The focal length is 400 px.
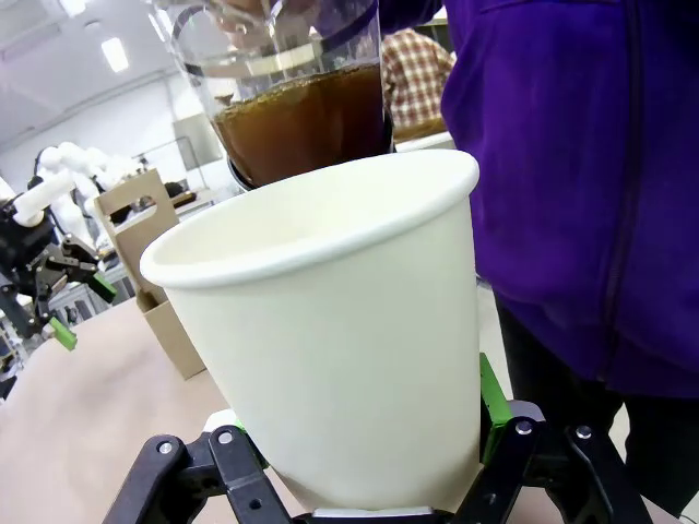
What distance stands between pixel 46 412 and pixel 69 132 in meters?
6.310

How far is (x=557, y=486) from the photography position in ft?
0.287

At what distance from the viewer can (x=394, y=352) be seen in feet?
0.229

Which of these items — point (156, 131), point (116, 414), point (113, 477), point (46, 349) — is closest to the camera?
point (113, 477)

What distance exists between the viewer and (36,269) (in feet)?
1.129

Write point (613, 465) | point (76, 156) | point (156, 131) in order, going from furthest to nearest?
1. point (156, 131)
2. point (76, 156)
3. point (613, 465)

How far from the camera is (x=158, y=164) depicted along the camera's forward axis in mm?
5471

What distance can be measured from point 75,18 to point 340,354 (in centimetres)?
358.6

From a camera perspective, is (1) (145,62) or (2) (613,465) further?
(1) (145,62)

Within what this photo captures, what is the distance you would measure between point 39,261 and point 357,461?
44.2 cm

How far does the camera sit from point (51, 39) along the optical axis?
220.9cm

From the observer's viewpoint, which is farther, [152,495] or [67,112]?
[67,112]

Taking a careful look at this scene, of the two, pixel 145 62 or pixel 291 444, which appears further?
pixel 145 62

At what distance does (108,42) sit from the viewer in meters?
2.989

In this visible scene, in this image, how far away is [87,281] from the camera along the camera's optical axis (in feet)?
1.358

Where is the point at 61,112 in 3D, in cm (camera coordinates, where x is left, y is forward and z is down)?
(427.9, 449.5, -236.6)

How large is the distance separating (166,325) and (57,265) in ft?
0.526

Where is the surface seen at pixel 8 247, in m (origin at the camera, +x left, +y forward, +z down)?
(0.360, 0.310, -0.026)

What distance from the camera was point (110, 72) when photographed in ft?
13.149

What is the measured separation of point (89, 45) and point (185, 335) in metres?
4.011

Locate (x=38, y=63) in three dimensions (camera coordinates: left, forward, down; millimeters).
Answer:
(2868, 2489, -1923)

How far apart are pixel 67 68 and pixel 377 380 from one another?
4.717 m

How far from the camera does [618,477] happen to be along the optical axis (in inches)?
2.69
